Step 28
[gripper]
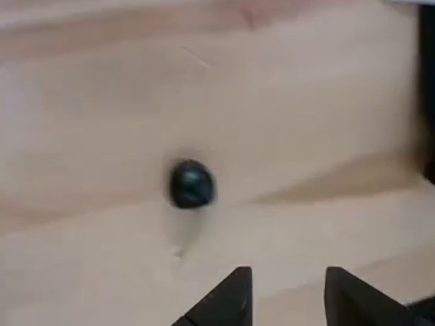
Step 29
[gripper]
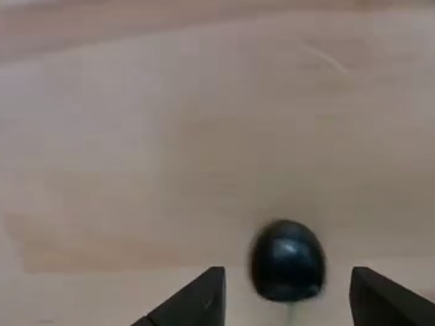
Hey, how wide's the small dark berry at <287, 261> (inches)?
0.9
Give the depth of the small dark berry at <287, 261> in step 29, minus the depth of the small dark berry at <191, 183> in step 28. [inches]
-2.8
